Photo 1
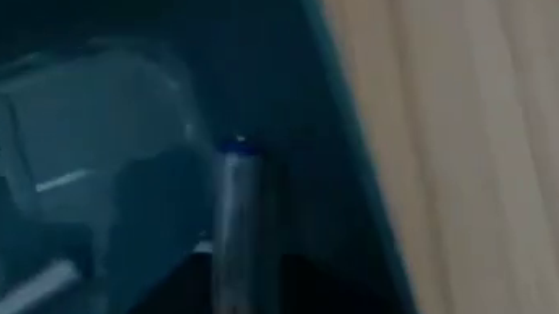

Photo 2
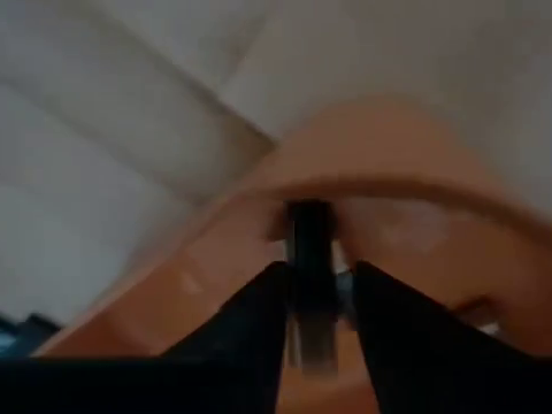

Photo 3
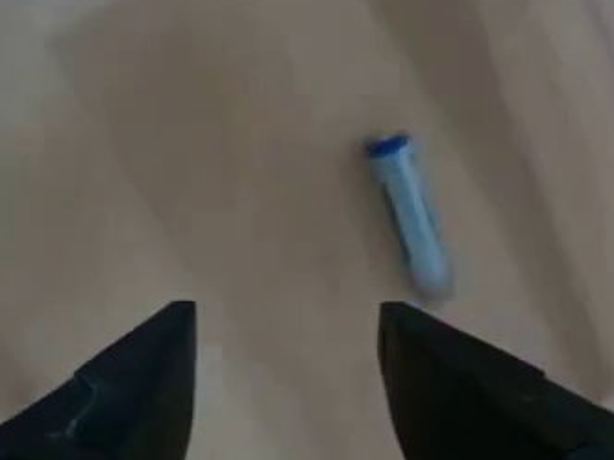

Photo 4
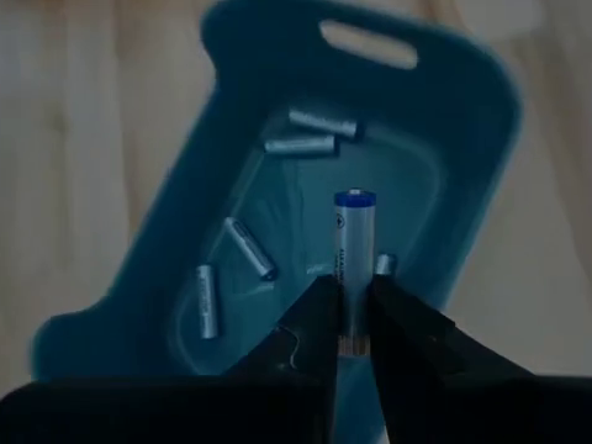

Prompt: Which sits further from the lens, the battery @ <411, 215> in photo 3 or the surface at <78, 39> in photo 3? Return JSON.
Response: {"estimate": "battery @ <411, 215> in photo 3"}

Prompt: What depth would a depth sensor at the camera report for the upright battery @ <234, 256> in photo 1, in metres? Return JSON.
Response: {"estimate_m": 0.122}

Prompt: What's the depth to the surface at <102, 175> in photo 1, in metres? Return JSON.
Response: {"estimate_m": 0.152}

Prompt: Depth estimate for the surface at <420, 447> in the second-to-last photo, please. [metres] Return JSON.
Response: {"estimate_m": 0.091}

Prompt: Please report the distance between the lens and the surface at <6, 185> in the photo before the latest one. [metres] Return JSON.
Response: {"estimate_m": 0.135}

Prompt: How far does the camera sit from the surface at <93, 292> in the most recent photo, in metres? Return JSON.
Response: {"estimate_m": 0.270}

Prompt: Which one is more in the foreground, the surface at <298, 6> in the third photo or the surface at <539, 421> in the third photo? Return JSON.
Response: {"estimate": "surface at <539, 421> in the third photo"}

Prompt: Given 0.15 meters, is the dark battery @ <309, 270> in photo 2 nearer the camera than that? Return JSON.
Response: {"estimate": true}

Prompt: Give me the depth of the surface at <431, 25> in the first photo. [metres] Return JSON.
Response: {"estimate_m": 0.177}

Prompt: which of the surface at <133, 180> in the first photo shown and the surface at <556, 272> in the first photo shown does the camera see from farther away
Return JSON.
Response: {"estimate": "surface at <556, 272> in the first photo shown"}

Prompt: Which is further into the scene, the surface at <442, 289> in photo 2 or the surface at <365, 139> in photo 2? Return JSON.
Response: {"estimate": "surface at <442, 289> in photo 2"}

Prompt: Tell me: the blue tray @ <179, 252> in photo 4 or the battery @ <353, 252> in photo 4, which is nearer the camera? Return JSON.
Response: {"estimate": "battery"}

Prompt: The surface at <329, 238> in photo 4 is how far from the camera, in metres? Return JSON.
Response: {"estimate_m": 0.228}

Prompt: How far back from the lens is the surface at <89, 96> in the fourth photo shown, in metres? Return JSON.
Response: {"estimate_m": 0.304}

